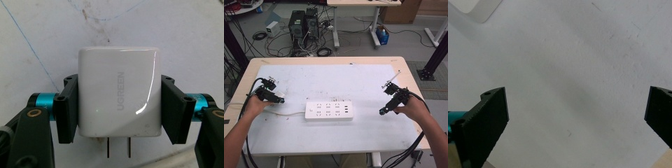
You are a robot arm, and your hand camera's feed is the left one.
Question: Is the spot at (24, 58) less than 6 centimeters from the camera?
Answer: no

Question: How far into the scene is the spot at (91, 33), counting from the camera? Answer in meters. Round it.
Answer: It's about 0.13 meters away.

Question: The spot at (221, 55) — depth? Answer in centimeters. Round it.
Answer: Maybe 14 centimeters.

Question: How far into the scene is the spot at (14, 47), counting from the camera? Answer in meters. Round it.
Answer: 0.13 meters or so.

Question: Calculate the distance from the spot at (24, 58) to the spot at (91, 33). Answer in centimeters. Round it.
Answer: That's roughly 6 centimeters.

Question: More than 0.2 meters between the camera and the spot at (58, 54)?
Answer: no

